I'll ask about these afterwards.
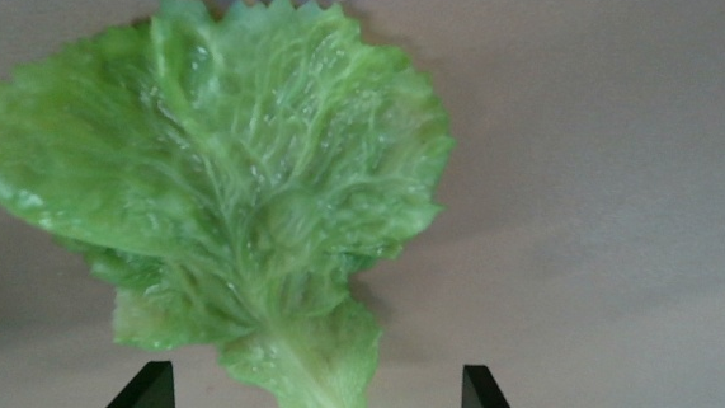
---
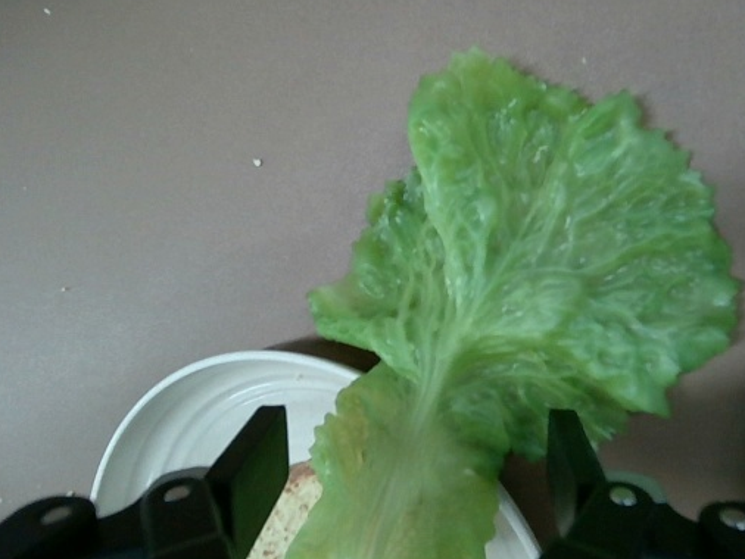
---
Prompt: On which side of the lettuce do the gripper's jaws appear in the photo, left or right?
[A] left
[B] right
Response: A

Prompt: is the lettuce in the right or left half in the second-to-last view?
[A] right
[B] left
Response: B

